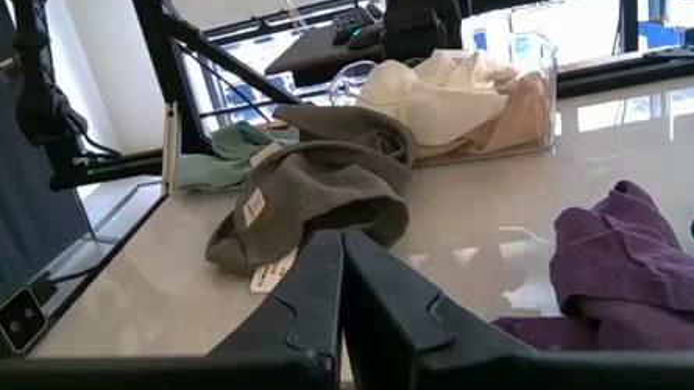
TCP vertical move in camera frame for the purple cloth towel near [646, 298] = down
the grey towel near [329, 181] distance (gripper tips) = 34.6cm
the purple cloth towel near [646, 298] lateral offset = 15.4cm to the right
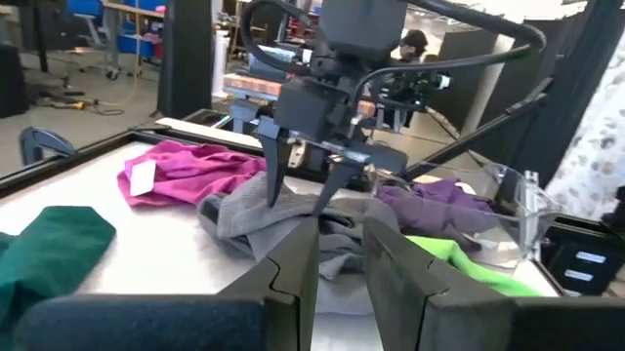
TCP vertical move in camera frame for the lime green towel near [443, 248] = down
the grey towel near [252, 225] distance (gripper tips) = 26.4cm
the dark green towel near [51, 256] lateral offset = 23.0cm to the left
